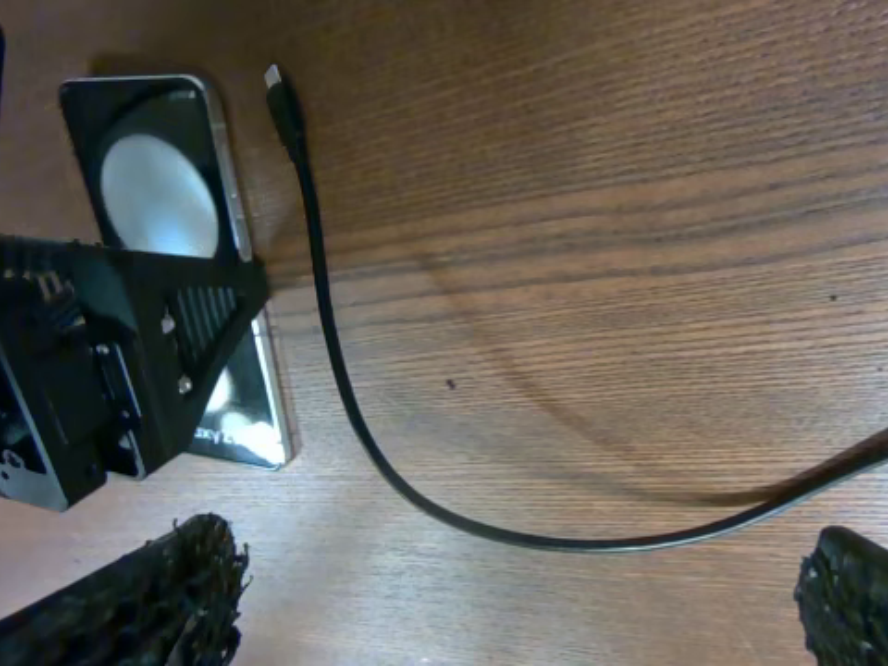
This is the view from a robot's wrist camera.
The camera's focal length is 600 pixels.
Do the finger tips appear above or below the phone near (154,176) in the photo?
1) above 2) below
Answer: 2
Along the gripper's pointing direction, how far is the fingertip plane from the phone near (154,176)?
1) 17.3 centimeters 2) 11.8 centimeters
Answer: 1
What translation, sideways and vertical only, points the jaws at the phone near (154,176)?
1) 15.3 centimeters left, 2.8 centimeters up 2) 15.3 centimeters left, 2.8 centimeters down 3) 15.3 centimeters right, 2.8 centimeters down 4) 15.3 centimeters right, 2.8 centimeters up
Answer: 1
